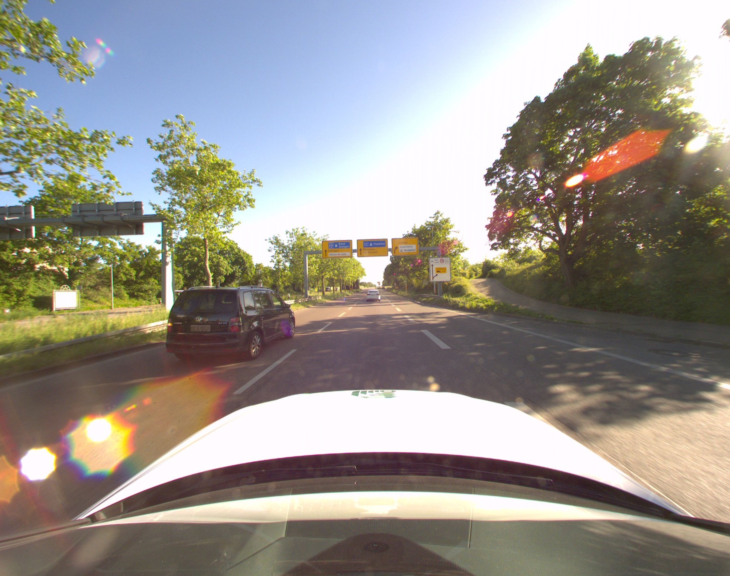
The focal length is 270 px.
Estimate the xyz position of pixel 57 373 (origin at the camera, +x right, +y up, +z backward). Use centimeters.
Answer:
(-593, -163, -517)

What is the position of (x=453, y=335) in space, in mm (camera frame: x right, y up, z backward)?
(2740, -1592, -9028)

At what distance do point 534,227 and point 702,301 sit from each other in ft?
38.6

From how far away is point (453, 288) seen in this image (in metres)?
28.0

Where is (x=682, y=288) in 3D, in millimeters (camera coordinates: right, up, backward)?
(12048, -102, -10520)

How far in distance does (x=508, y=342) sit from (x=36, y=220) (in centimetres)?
2543

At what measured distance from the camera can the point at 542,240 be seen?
66.7ft

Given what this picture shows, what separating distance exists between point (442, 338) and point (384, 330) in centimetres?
254

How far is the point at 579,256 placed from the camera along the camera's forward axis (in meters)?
16.8

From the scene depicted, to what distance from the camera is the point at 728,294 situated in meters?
9.44

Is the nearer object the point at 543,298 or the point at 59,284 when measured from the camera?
the point at 543,298

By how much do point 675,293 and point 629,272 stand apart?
2.96 metres

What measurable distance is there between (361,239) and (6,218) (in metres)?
25.3

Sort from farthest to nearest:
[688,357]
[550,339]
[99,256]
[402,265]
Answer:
[402,265]
[99,256]
[550,339]
[688,357]

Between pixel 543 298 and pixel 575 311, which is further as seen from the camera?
pixel 543 298

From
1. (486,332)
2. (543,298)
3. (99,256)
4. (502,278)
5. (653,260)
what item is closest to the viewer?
(486,332)

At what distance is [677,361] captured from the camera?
5597mm

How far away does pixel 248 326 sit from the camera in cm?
586

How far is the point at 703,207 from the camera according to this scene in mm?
11601

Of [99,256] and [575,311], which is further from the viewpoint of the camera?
[99,256]

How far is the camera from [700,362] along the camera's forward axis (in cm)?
548

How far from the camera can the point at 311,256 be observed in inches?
1512

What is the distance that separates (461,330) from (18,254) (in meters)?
47.8
